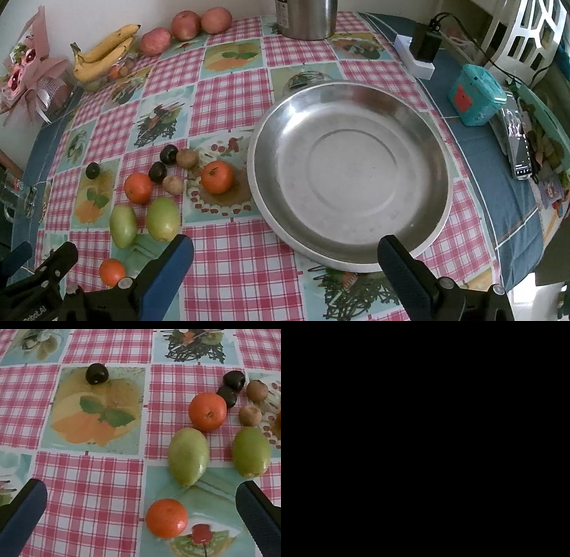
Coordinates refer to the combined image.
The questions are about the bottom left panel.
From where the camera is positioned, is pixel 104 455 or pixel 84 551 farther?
pixel 104 455

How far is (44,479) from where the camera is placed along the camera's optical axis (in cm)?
23.5

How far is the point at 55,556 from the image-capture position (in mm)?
199

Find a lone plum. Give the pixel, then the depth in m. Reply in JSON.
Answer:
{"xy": [97, 373], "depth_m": 0.254}

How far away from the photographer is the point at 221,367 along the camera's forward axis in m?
0.267

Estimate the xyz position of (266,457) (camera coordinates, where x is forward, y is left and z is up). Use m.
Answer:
(0.194, -0.120, -0.017)

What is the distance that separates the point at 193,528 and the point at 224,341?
24.9cm

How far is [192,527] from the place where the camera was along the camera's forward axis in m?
0.205

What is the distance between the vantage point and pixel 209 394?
0.718 ft

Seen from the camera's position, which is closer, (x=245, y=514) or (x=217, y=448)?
(x=245, y=514)

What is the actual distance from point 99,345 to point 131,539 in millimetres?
252

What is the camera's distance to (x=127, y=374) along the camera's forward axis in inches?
10.82

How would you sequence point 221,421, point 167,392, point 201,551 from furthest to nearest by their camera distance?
1. point 167,392
2. point 221,421
3. point 201,551

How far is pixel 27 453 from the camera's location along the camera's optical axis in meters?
0.246

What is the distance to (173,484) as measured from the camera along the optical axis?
223mm

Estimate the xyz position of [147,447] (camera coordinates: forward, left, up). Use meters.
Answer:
(0.240, -0.008, -0.005)

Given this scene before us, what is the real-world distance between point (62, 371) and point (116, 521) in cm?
20.5

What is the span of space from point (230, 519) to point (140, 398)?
0.549ft
